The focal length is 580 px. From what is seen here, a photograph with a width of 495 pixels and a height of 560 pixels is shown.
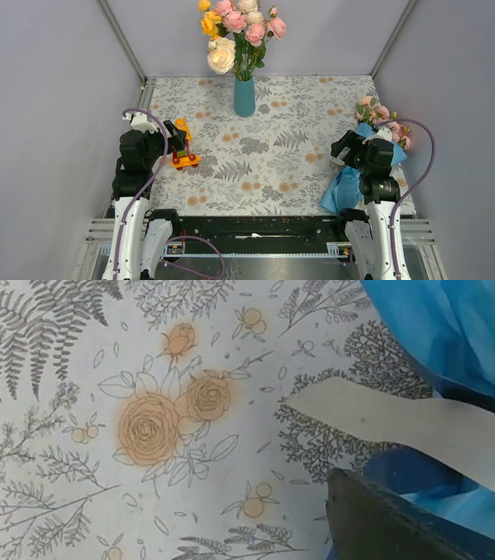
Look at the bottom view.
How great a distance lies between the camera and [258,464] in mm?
321

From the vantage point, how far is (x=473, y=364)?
240 mm

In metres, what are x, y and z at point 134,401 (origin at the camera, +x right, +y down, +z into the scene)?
(-0.069, -0.011, 0.344)

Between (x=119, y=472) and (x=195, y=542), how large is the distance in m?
0.062

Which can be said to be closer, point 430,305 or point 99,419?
point 430,305

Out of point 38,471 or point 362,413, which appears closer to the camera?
point 362,413

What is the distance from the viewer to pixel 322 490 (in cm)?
31.1

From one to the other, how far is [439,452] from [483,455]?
0.016 meters

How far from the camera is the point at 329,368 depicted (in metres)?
0.317

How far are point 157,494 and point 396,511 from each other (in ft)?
0.775

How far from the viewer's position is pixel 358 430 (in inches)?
11.79

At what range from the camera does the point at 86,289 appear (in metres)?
0.362

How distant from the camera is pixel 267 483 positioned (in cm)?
31.8

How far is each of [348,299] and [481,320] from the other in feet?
0.317

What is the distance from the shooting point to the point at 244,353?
0.330 meters

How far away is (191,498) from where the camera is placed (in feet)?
1.077

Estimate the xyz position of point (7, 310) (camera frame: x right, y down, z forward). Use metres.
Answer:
(-0.165, -0.076, 0.377)

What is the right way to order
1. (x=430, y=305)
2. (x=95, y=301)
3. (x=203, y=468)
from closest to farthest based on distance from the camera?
(x=430, y=305)
(x=203, y=468)
(x=95, y=301)

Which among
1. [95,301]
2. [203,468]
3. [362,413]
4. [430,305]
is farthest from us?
[95,301]

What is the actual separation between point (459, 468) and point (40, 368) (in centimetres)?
26.1

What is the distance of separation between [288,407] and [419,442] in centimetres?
9.4

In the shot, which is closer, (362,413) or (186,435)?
(362,413)

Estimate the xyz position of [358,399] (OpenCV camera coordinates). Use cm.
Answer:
(5.5, -1.1, 30.4)
